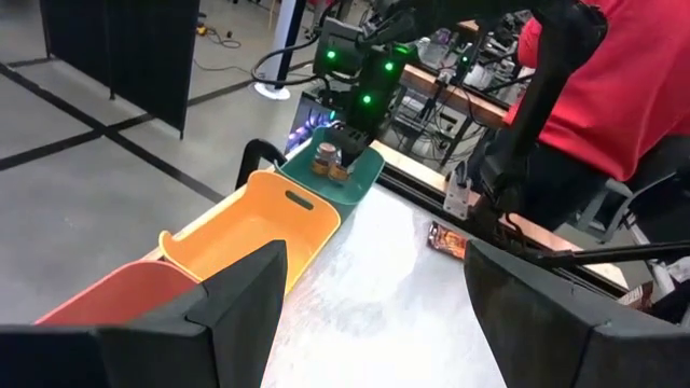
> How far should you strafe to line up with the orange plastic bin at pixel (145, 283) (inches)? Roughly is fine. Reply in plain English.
Centering the tool tip on the orange plastic bin at pixel (145, 283) calls for a sideways translation of 8 in to the left.
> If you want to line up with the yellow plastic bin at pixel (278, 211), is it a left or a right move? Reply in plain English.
From the hand's current position, the yellow plastic bin at pixel (278, 211) is to the left.
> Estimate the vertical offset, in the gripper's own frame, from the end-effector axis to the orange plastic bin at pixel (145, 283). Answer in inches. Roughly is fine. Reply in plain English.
For the arm to point straight at the orange plastic bin at pixel (145, 283), its up/down shift in the gripper's own frame is 5 in down.
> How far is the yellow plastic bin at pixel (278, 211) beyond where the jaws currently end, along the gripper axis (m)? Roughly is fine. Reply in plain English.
Moving straight along its axis, the tool tip reaches the level of the yellow plastic bin at pixel (278, 211) after 0.38 m.
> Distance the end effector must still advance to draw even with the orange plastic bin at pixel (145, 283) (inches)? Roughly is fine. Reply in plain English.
Measured along the approach axis, the fingertips are short of the orange plastic bin at pixel (145, 283) by 7 in.
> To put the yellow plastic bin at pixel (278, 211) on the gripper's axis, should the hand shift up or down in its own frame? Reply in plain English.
For pointing at the yellow plastic bin at pixel (278, 211), the required vertical shift in the tool frame is down.
